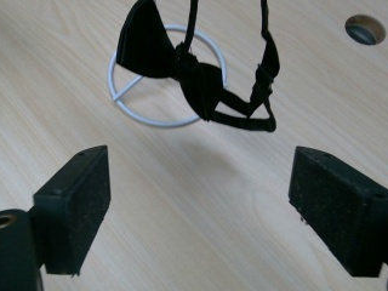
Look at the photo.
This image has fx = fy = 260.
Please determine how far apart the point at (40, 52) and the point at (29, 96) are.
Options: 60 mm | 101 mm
60 mm
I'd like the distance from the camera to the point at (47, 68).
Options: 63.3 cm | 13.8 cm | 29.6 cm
29.6 cm
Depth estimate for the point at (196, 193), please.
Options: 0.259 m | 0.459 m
0.259 m
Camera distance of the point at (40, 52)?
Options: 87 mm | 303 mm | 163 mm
303 mm
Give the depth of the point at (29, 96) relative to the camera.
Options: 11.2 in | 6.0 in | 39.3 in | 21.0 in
11.2 in
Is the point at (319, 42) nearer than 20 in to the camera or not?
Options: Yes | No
Yes
